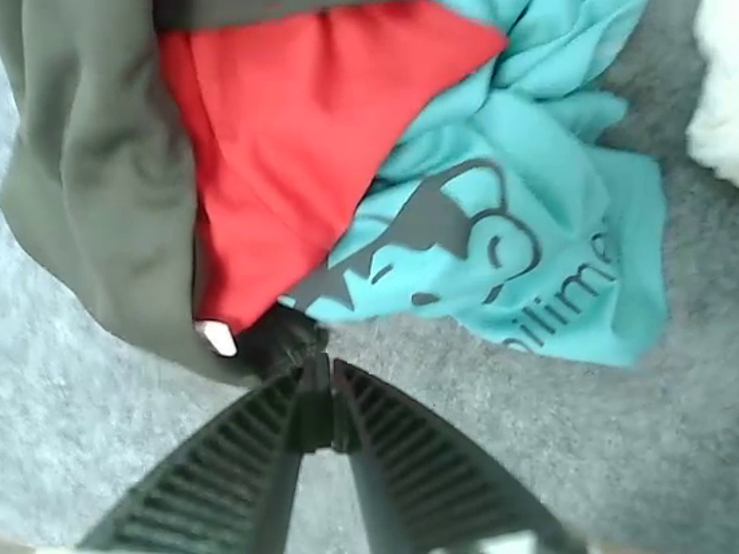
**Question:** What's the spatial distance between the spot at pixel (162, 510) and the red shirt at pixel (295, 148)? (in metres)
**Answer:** 0.131 metres

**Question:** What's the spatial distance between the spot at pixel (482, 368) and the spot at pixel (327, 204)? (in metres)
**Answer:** 0.101 metres

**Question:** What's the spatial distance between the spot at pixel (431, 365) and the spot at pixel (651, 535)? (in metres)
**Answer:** 0.112 metres

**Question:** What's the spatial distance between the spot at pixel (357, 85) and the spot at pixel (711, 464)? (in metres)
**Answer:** 0.201 metres

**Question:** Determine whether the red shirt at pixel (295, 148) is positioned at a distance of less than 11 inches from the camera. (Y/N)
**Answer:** Y

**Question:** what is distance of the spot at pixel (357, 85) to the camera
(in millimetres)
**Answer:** 191 millimetres

